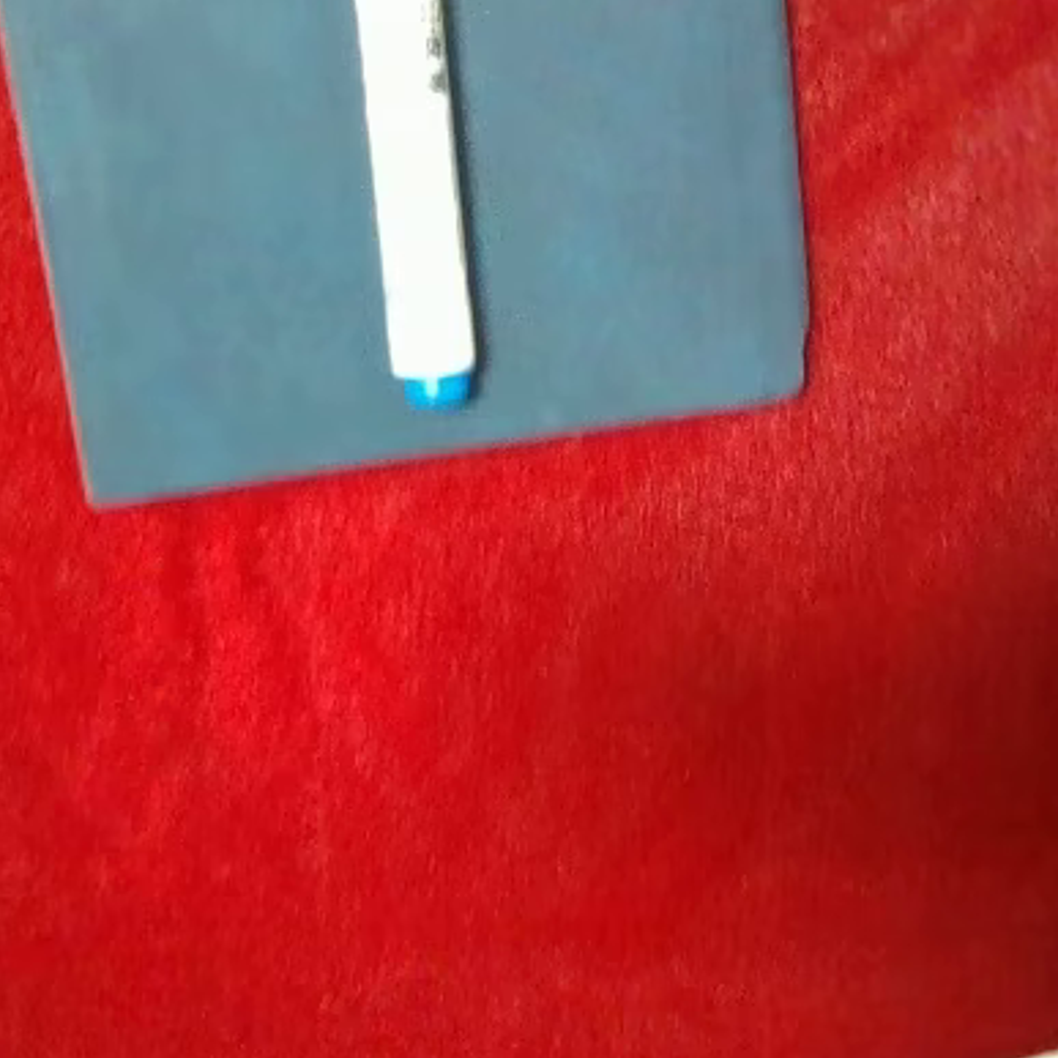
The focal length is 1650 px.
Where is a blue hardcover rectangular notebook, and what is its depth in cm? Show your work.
Pixel: (176, 4)
Edges: (32, 176), (791, 100)
Size in the image = sqrt((791 - 32)^2 + (176 - 100)^2) = 763 px
Real size ≈ 15.0 cm
Depth = focal length * real size / size in the image = 1650 * 15.0 / 763 = 32.4 cm
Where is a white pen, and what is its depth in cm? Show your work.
Pixel: (430, 359)
Edges: (369, 130), (453, 123)
Size in the image = sqrt((453 - 369)^2 + (130 - 123)^2) = 84 px
Real size ≈ 1.6 cm
Depth = focal length * real size / size in the image = 1650 * 1.6 / 84 = 31.4 cm
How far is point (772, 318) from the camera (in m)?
0.346
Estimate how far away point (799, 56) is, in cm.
33.7
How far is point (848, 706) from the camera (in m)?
0.381
